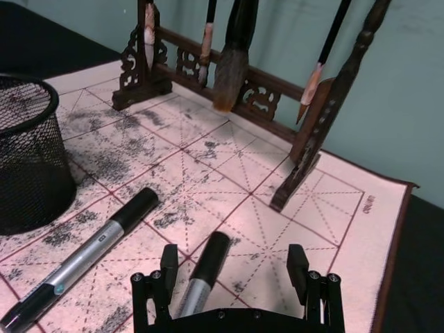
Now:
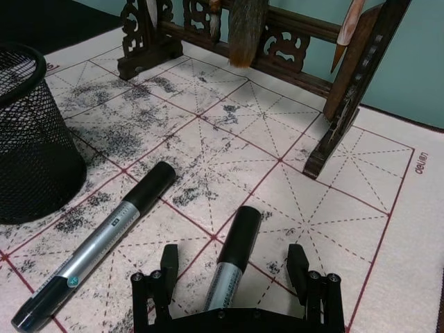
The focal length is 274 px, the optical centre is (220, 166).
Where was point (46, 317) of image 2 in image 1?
[30, 322]
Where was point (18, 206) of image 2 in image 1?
[12, 218]
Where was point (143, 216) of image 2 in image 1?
[126, 235]
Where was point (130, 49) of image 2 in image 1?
[125, 84]
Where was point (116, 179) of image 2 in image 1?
[104, 200]
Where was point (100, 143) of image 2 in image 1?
[90, 167]
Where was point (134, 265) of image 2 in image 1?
[115, 278]
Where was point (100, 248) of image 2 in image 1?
[86, 260]
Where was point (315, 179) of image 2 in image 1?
[279, 212]
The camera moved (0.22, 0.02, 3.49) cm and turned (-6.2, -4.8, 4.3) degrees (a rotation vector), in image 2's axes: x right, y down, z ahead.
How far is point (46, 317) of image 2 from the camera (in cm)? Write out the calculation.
Match in image 1: (30, 322)
Lens distortion: small
Corrected for the turn = (30, 322) rotated by (6.2, 4.8, -4.3) degrees = (81, 290)
Disparity in x = 81 - 46 = 35 px
Pixels from centre = 81 - 220 = -139 px
Depth = (focal length * move right - pixels from centre * move ahead) / disparity = (274 * 0.22 - (-139) * 3.49) / 35 = (60.28 - (-485.11)) / 35 = 545.39 / 35 = 15.6 cm
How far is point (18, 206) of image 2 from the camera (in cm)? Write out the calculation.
Match in image 1: (12, 218)
Lens distortion: small
Corrected for the turn = (12, 218) rotated by (6.2, 4.8, -4.3) degrees = (52, 199)
Disparity in x = 52 - 18 = 34 px
Pixels from centre = 52 - 220 = -168 px
Depth = (focal length * move right - pixels from centre * move ahead) / disparity = (274 * 0.22 - (-168) * 3.49) / 34 = (60.28 - (-586.32)) / 34 = 646.6 / 34 = 19.0 cm
